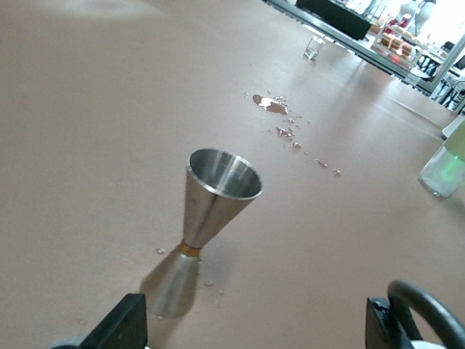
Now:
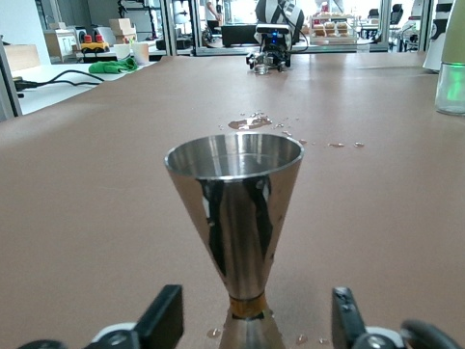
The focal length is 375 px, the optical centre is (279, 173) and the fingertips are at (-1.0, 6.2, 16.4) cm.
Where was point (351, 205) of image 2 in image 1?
[297, 218]
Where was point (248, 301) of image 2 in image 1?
[190, 247]
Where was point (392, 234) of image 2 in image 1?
[309, 253]
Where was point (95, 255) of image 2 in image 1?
[106, 157]
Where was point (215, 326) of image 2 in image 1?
[163, 247]
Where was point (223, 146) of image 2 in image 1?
[225, 161]
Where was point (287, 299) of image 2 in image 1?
[215, 256]
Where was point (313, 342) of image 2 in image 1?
[214, 289]
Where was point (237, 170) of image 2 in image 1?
[225, 178]
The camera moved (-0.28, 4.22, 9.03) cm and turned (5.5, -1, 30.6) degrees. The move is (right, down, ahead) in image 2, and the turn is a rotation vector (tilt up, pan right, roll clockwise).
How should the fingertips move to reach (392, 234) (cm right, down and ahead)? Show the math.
In image 1: (309, 253)
Lens distortion: small
Corrected for the turn = (309, 253) rotated by (-5.5, 1, -30.6) degrees = (363, 261)
Shift in x = 363 − 392 = -29 px
Pixels from centre = 363 − 279 = 84 px
Depth = (focal length × move right − pixels from centre × move ahead) / shift = (375 × (-0.28) − 84 × 9.03) / (-29) = (-105 − 758.52) / (-29) = -863.52 / (-29) = 29.8 cm
Right of the camera = (x − centre x) × depth / focal length = (392 − 279) × 29.8 / 375 = 9.0 cm
Down from the camera = (y − centre y) × depth / focal length = (234 − 173) × 29.8 / 375 = 4.8 cm
Offset = (right, down, depth) − fingertips = (9.0, 4.8, 29.8) − (-1.0, 6.2, 16.4) = (10.0, -1.4, 13.4) cm
Would closing now pinch that exact spot? no
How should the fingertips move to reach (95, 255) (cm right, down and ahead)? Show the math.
In image 1: (106, 157)
Lens distortion: small
Corrected for the turn = (106, 157) rotated by (-5.5, 1, -30.6) degrees = (137, 280)
Shift in x = 137 − 95 = 42 px
Pixels from centre = 137 − 279 = -142 px
Depth = (focal length × move right − pixels from centre × move ahead) / shift = (375 × (-0.28) − (-142) × 9.03) / 42 = (-105 − (-1282.26)) / 42 = 1177.26 / 42 = 28.0 cm
Right of the camera = (x − centre x) × depth / focal length = (95 − 279) × 28.0 / 375 = -13.7 cm
Down from the camera = (y − centre y) × depth / focal length = (255 − 173) × 28.0 / 375 = 6.1 cm
Offset = (right, down, depth) − fingertips = (-13.7, 6.1, 28.0) − (-1.0, 6.2, 16.4) = (-12.7, -0.1, 11.6) cm
Would closing now pinch that exact spot? no
